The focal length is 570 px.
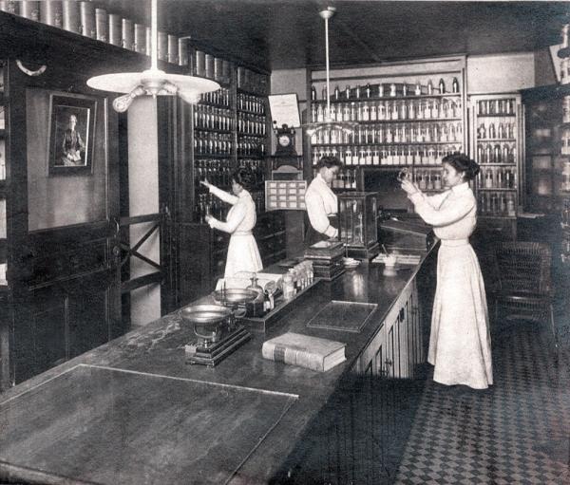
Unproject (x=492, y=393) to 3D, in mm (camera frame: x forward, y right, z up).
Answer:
(4043, 1482, -1078)

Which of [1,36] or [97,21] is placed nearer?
[1,36]

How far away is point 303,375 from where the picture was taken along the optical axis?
2021 mm

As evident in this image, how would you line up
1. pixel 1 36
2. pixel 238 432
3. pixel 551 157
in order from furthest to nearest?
pixel 551 157 > pixel 1 36 > pixel 238 432

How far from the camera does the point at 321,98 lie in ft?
25.7

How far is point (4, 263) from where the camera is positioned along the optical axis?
394cm

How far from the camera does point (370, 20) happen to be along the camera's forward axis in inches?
213

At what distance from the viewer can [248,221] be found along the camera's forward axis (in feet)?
16.6

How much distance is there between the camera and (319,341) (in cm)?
223

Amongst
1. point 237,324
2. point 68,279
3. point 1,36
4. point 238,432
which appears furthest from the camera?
point 68,279

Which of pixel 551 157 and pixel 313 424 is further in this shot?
pixel 551 157

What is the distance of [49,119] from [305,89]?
4.59 meters

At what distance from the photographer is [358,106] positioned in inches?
298

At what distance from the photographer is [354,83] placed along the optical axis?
782 cm

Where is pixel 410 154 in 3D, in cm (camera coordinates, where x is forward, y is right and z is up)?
(740, 165, 115)

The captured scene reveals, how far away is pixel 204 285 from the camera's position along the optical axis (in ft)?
19.1

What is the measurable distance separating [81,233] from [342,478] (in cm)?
322

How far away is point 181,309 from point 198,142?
12.8ft

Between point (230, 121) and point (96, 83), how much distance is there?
15.8 feet

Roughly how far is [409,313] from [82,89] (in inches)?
119

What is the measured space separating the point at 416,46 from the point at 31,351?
5277 mm

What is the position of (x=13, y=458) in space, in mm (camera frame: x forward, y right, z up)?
(1458, -698, -558)

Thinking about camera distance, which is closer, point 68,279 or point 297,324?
point 297,324
